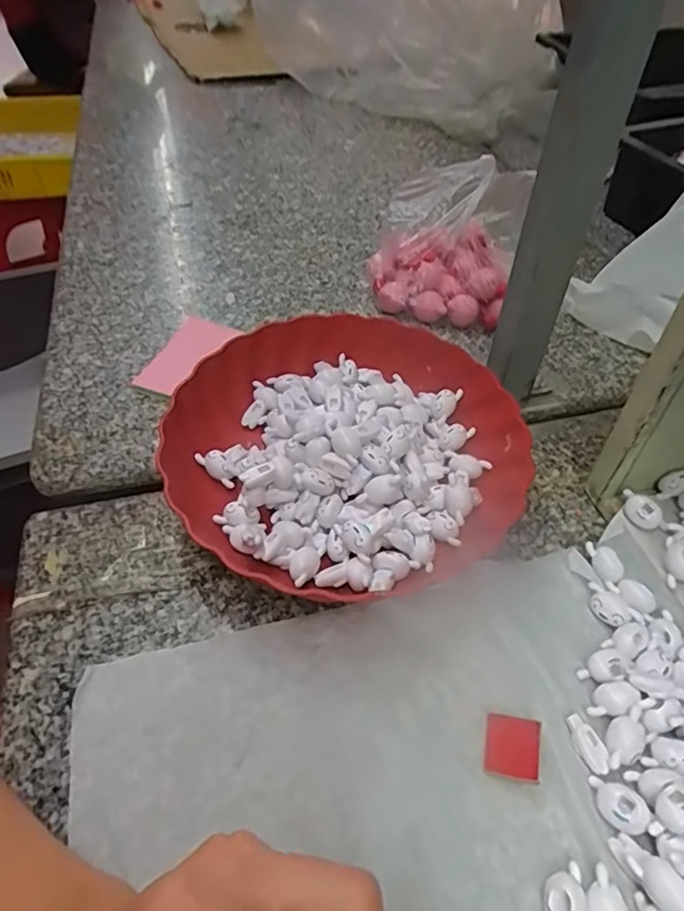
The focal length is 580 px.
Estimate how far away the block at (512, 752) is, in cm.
30.0
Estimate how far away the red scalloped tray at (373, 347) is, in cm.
41.6
